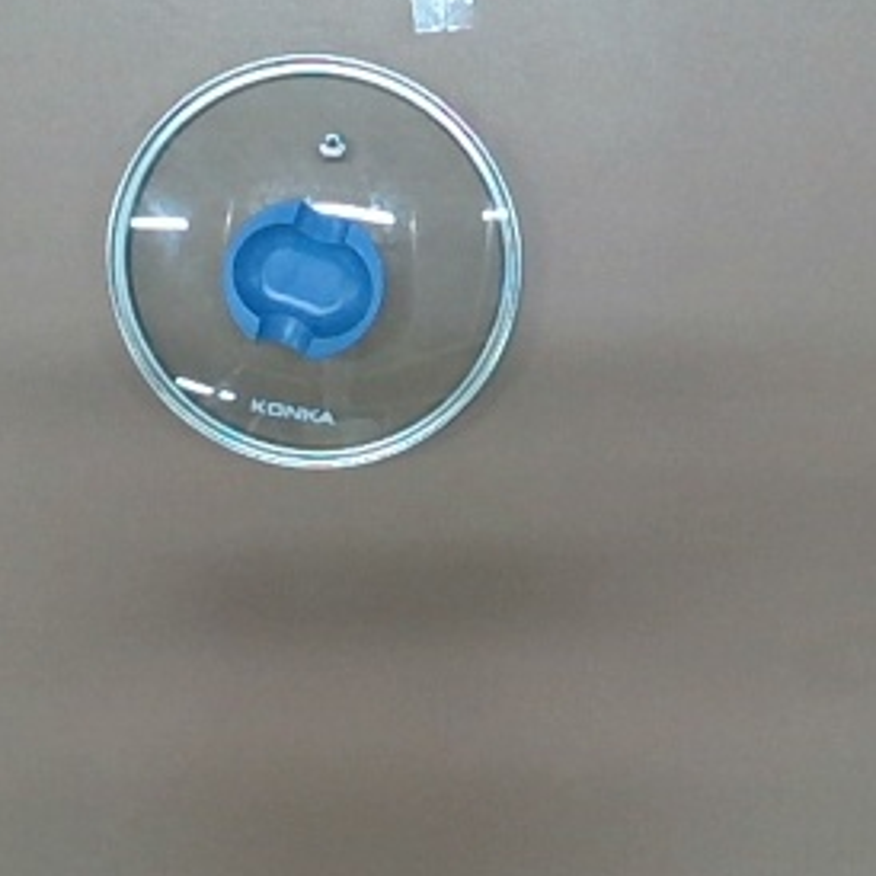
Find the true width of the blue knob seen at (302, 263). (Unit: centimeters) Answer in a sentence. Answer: A gripper closing on the blue knob seen at (302, 263) needs an opening of about 6.0 centimetres.
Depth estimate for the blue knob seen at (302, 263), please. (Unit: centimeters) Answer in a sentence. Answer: Relative to the camera, the blue knob seen at (302, 263) sits at a depth of 47.2 centimetres.
